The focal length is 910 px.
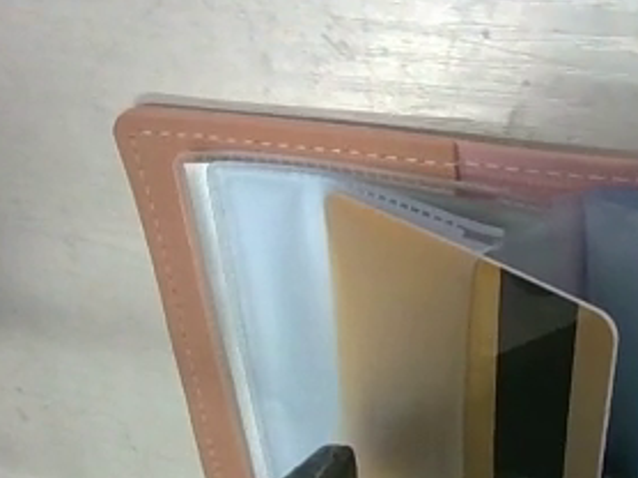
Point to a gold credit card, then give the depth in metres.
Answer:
[416,403], 0.137 metres

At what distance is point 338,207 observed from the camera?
137mm

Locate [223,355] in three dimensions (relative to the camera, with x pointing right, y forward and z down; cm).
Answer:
(-1.7, 17.1, 2.2)

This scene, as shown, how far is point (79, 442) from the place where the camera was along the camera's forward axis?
211 mm

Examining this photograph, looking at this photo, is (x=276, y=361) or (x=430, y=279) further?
(x=276, y=361)

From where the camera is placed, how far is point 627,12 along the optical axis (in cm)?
11.1

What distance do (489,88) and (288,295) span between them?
5.1 centimetres

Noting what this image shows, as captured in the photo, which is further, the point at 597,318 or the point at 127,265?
the point at 127,265

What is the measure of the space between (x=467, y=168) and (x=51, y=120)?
7.4 centimetres

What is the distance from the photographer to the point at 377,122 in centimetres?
13.5

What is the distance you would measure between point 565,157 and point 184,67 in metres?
0.060

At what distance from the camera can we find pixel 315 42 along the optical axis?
0.440 ft

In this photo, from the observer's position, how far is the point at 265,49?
0.455ft

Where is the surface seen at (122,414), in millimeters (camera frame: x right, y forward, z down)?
(-41, 198, 38)

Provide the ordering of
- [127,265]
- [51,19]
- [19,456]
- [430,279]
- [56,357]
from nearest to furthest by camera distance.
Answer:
[430,279] → [51,19] → [127,265] → [56,357] → [19,456]

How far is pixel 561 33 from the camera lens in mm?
117

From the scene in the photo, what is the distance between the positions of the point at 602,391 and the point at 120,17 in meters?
0.092

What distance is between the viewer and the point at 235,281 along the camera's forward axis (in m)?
0.160
